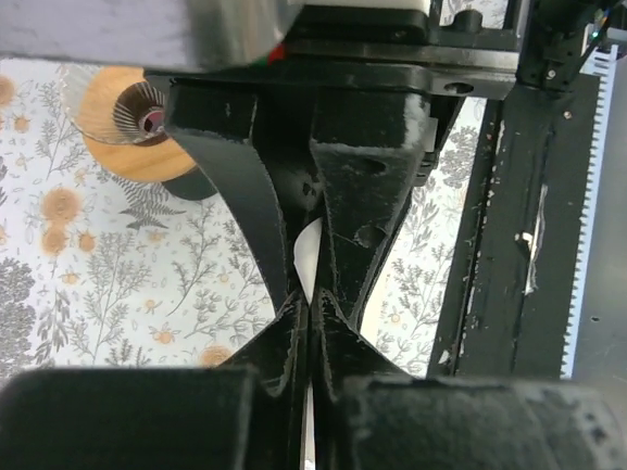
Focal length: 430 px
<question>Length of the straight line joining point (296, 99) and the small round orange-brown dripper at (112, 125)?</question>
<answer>~33.0 cm</answer>
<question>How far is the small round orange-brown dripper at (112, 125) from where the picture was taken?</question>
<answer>~36.8 cm</answer>
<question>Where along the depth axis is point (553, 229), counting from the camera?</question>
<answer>~49.6 cm</answer>
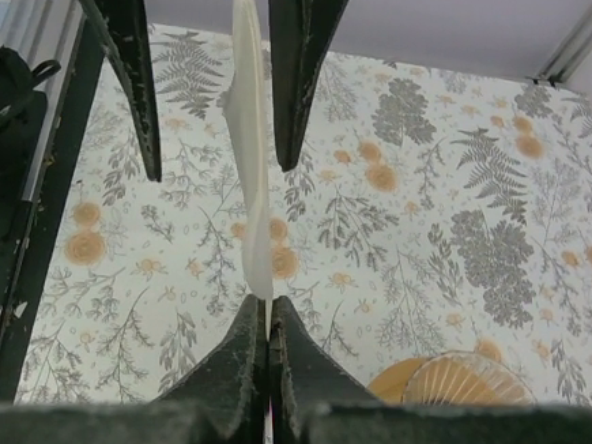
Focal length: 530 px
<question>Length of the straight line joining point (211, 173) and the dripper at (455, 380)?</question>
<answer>~35.7 cm</answer>
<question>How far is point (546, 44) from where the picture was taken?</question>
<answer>~85.5 cm</answer>
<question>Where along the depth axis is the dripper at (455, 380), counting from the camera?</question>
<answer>~38.6 cm</answer>
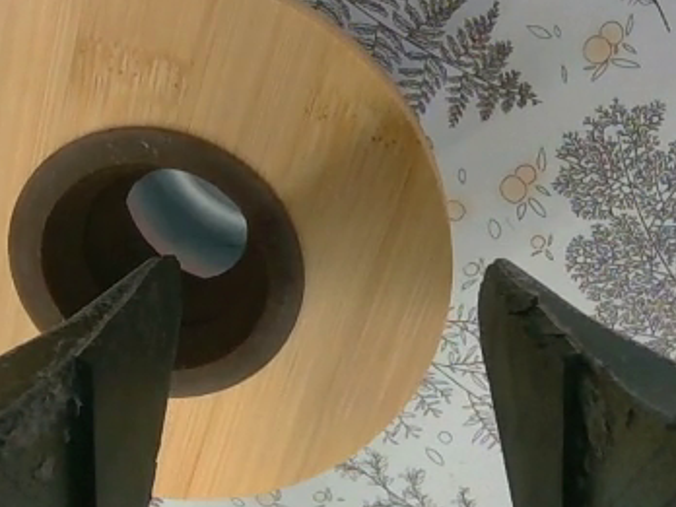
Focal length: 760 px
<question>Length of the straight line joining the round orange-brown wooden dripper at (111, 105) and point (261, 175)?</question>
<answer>~3.1 cm</answer>
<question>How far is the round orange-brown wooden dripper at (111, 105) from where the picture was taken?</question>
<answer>~14.2 cm</answer>
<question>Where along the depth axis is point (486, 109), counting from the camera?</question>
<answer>~28.0 cm</answer>
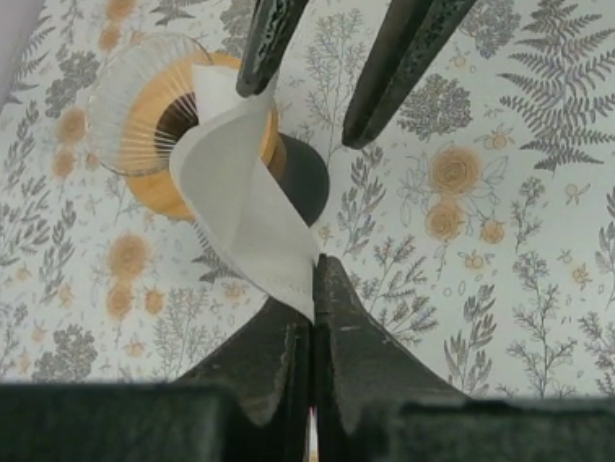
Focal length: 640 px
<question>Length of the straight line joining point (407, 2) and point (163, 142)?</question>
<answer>~34.8 cm</answer>
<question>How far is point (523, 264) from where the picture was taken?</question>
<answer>~47.1 cm</answer>
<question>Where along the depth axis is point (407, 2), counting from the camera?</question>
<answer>~11.8 cm</answer>
